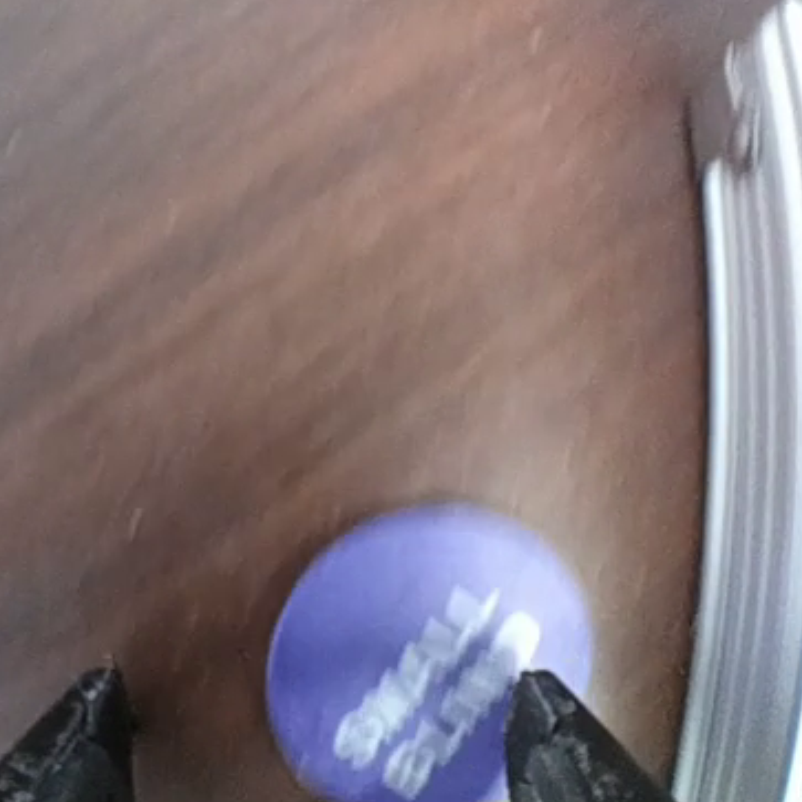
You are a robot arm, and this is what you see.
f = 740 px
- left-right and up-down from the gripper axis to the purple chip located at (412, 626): right 1.3 centimetres and up 0.9 centimetres
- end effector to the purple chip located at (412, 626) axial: 0.8 centimetres
